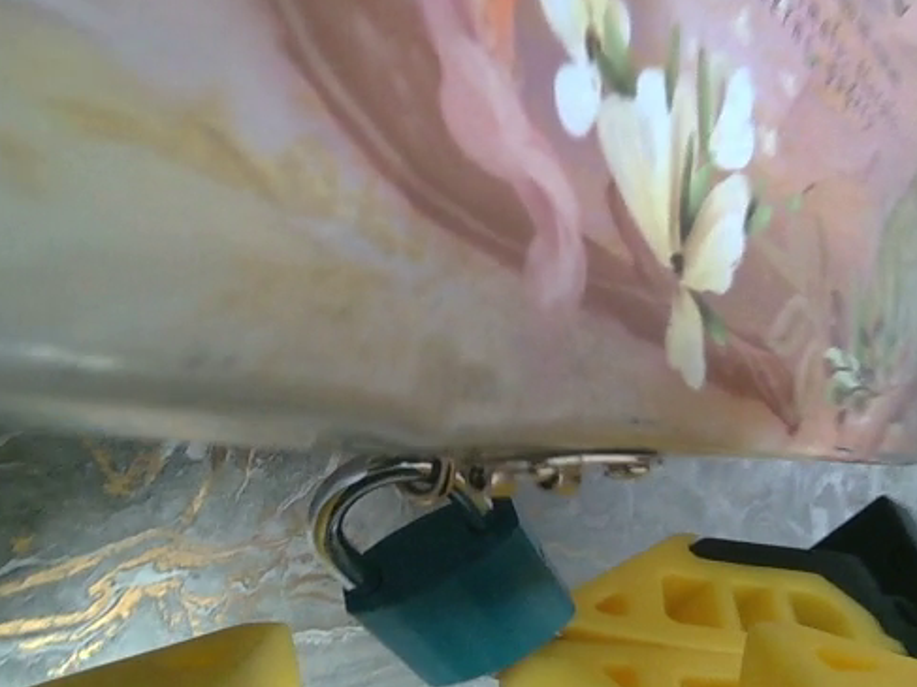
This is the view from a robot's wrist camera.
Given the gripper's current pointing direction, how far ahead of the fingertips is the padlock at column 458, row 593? about 0.8 cm
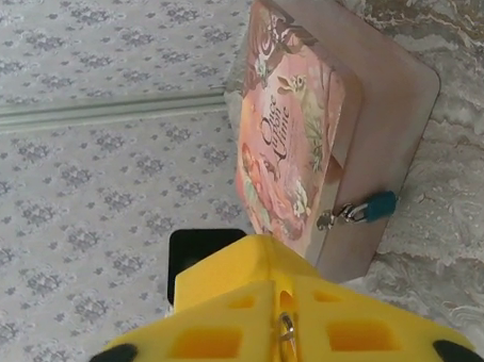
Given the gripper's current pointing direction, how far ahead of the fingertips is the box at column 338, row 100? about 18.9 cm
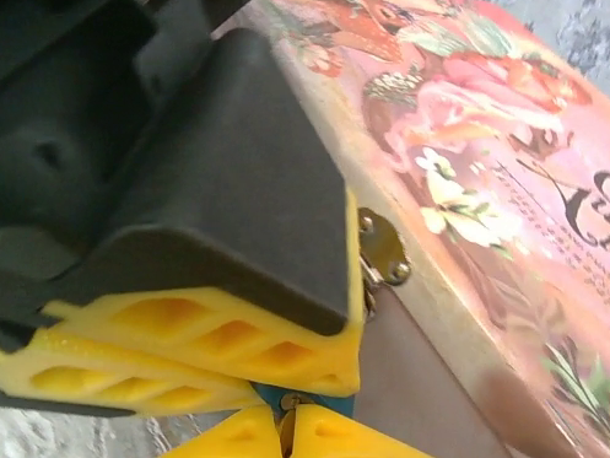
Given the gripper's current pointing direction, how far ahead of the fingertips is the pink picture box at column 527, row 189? about 7.8 cm
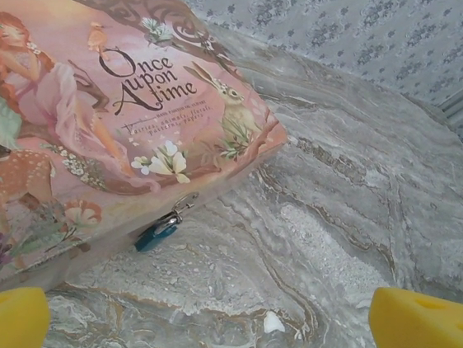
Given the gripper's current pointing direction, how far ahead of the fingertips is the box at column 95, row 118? about 12.9 cm
